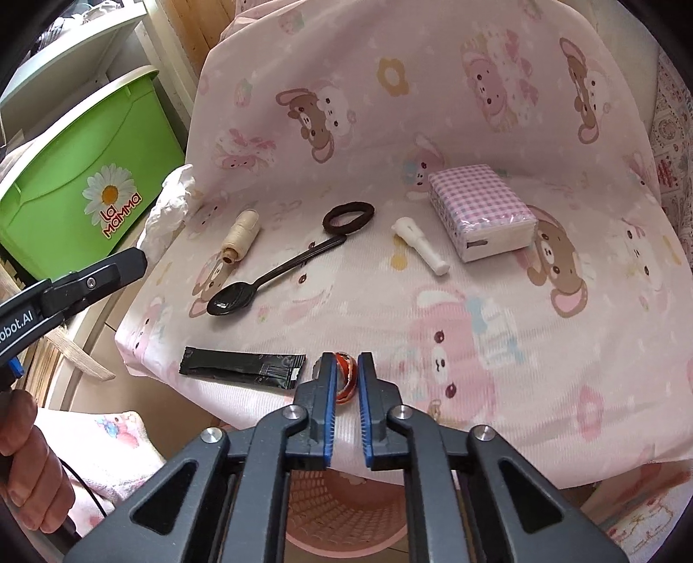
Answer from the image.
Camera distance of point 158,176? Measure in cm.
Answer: It's 39.3 cm away.
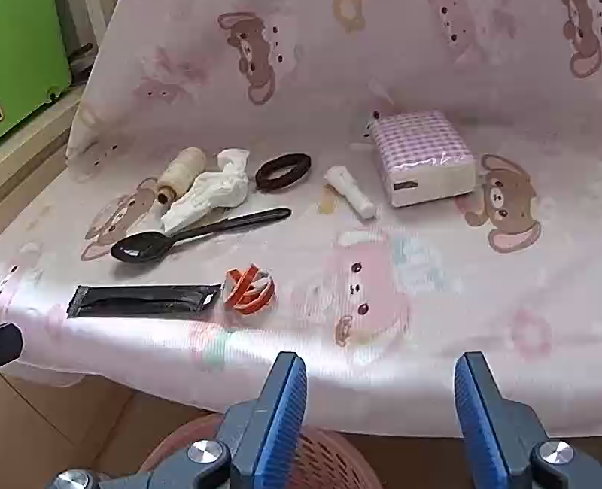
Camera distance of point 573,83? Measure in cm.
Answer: It's 28.5 cm away.
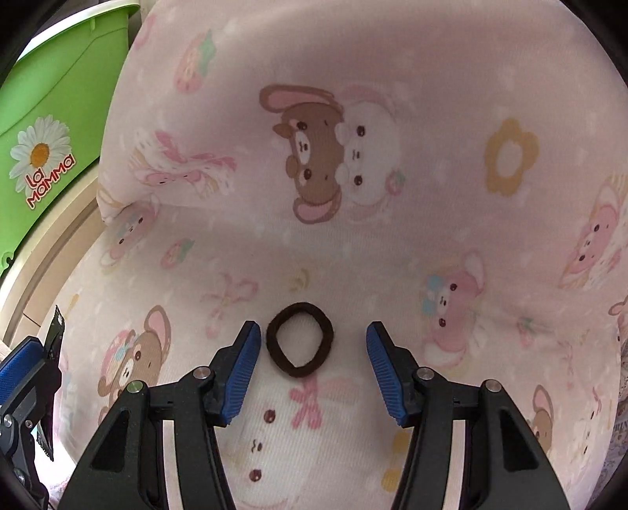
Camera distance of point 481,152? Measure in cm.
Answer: It's 7.3 cm away.
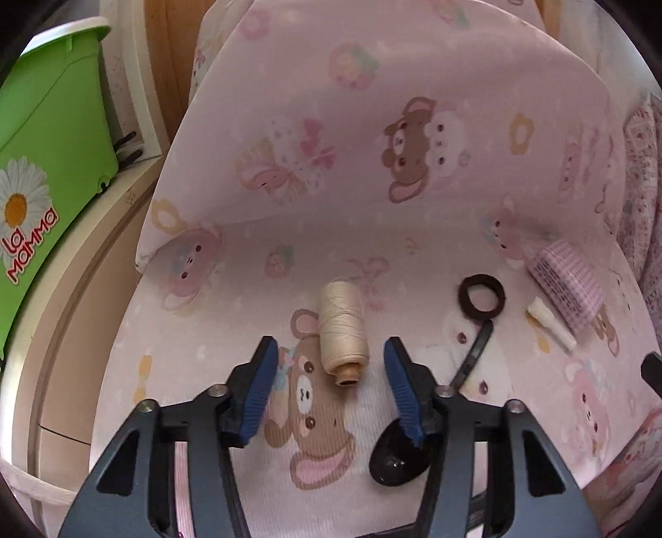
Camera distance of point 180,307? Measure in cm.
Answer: It's 15.4 cm away.
